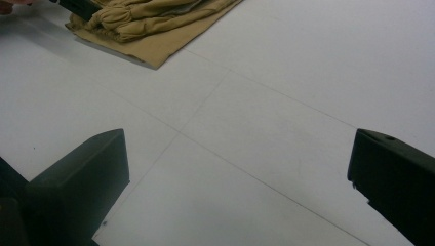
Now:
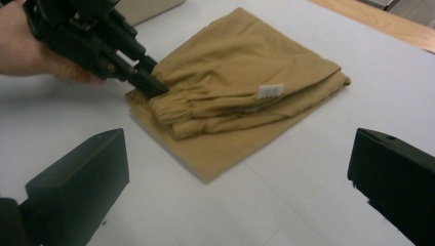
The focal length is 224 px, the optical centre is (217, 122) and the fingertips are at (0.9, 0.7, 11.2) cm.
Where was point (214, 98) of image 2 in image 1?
[149, 1]
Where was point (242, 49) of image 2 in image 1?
out of view
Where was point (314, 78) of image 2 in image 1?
out of view
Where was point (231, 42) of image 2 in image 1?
out of view
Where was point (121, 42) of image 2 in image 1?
out of view
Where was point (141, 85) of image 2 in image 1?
[73, 3]
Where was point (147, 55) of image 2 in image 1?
out of view
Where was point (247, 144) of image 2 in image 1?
[185, 35]
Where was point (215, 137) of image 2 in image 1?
[157, 36]
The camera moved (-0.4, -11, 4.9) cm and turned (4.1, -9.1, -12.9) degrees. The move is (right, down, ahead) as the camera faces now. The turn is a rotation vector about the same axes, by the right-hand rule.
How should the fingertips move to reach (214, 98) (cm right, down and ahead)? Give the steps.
In image 1: (149, 1)
Lens distortion: small
Corrected for the turn = (149, 1) rotated by (-4.1, 9.1, 12.9) degrees = (213, 16)
Parallax in y = 16 - 98 = -82 px
Pixels from centre = 16 - 122 = -106 px
Depth = (focal length · move down - pixels from centre · move ahead) / parallax = (224 · (-11) - (-106) · 4.9) / (-82) = (-2464 - (-519.4)) / (-82) = -1944.6 / (-82) = 23.7 cm
Right of the camera = (x - centre x) · depth / focal length = (214 - 217) · 23.7 / 224 = -0.3 cm
Down from the camera = (y - centre y) · depth / focal length = (98 - 122) · 23.7 / 224 = -2.5 cm
Offset = (right, down, depth) - fingertips = (-0.3, -2.5, 23.7) - (0.9, 0.7, 11.2) = (-1.2, -3.2, 12.5) cm
Between the fingers? no
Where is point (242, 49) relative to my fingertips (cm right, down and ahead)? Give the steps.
In image 1: out of view, so can't triangulate
Depth ≈ 28.8 cm
Right of the camera = (x - centre x) · depth / focal length = (242 - 217) · 28.8 / 224 = 3.2 cm
Down from the camera = (y - centre y) · depth / focal length = (49 - 122) · 28.8 / 224 = -9.4 cm
Offset = (right, down, depth) - fingertips = (3.2, -9.4, 28.8) - (0.9, 0.7, 11.2) = (2.3, -10.1, 17.6) cm
Between the fingers? no
